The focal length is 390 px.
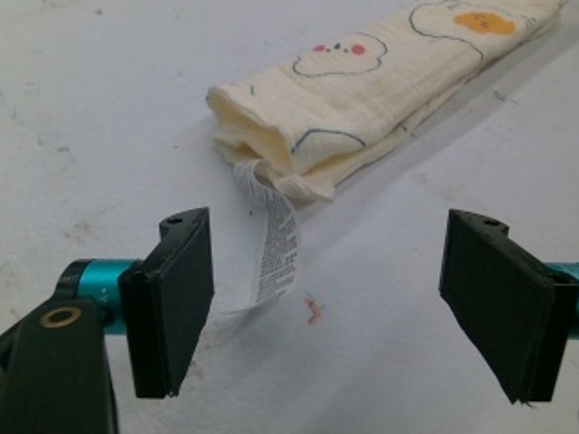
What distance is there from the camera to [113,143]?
20.6 centimetres

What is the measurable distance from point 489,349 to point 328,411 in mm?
71

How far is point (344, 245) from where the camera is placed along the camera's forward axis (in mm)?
176

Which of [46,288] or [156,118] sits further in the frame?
[156,118]

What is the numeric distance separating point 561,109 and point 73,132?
0.29 m

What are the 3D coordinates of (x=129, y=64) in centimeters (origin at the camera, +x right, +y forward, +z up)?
(-10.2, 24.8, 9.7)

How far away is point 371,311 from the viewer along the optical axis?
0.16 m

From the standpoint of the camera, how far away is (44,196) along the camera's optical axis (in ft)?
0.60

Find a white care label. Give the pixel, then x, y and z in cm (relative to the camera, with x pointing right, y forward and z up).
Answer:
[274,248], at (-0.7, 17.0, -1.4)

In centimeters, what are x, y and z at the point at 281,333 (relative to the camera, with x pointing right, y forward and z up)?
(-0.3, 15.0, -4.5)

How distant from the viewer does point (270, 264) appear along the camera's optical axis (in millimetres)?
168

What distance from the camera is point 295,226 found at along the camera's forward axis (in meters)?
0.16

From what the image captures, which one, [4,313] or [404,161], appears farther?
[404,161]

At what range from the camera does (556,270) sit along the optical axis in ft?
0.24

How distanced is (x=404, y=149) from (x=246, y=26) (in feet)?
0.51

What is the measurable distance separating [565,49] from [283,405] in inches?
12.42

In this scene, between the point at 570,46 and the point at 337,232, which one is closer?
the point at 337,232

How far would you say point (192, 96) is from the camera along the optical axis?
0.23 metres
